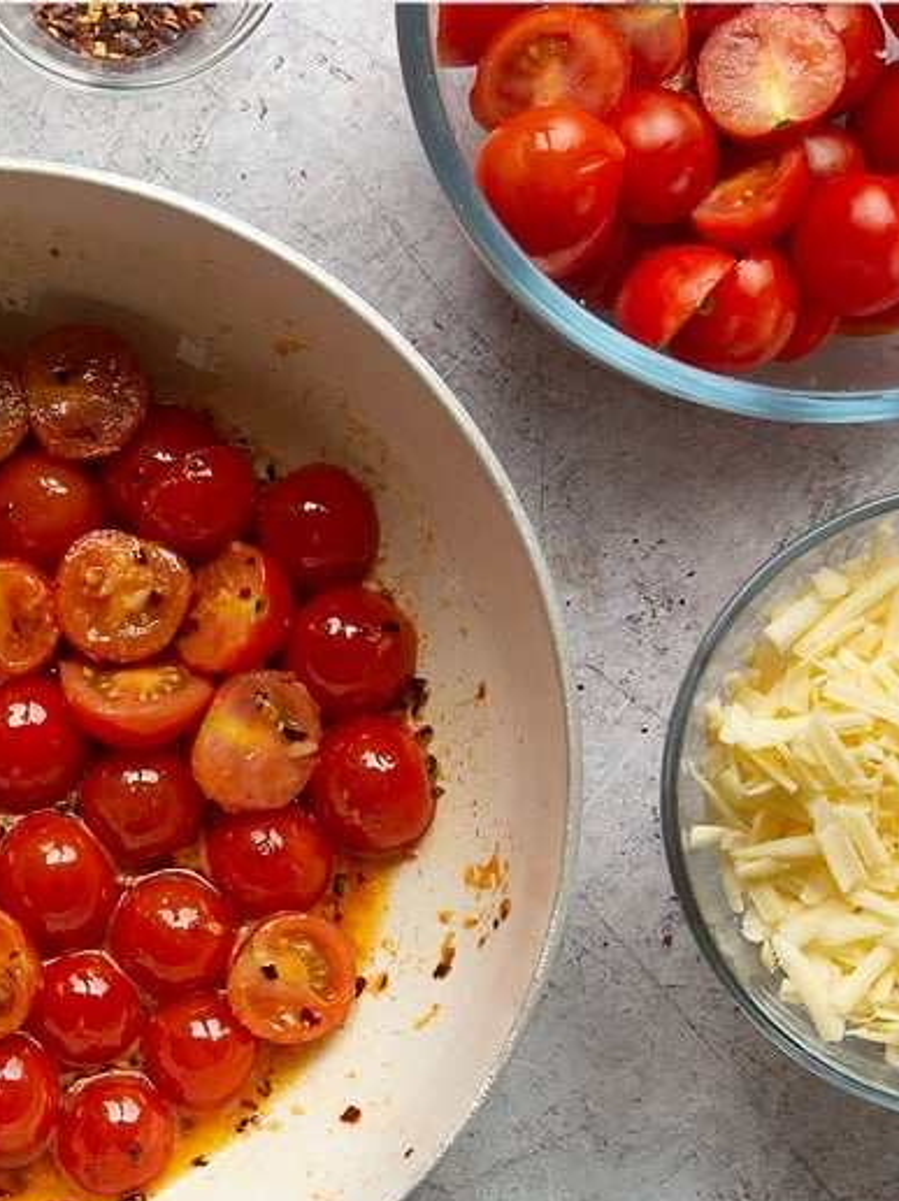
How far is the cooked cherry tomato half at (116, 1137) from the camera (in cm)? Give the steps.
Endpoints: (118, 1070), (118, 1200)
True size ~ 3.0 cm
Size in pixels = 1200 - 1070 = 130 px
Focal length ~ 3620 px
Depth = focal length * true size / size in pixels = 3620 * 3.0 / 130 = 83.5 cm
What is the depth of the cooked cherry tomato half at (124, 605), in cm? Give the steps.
Endpoints: (55, 597), (191, 597)
True size ~ 3.1 cm
Size in pixels = 191 - 55 = 136 px
Depth = focal length * true size / size in pixels = 3620 * 3.1 / 136 = 82.5 cm
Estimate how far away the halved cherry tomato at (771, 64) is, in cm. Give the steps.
Endpoints: (694, 72), (847, 72)
True size ~ 3.4 cm
Size in pixels = 847 - 694 = 153 px
Depth = focal length * true size / size in pixels = 3620 * 3.4 / 153 = 80.4 cm
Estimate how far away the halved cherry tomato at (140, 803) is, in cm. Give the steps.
Endpoints: (77, 808), (205, 808)
True size ~ 2.9 cm
Size in pixels = 205 - 77 = 128 px
Depth = focal length * true size / size in pixels = 3620 * 2.9 / 128 = 82.0 cm
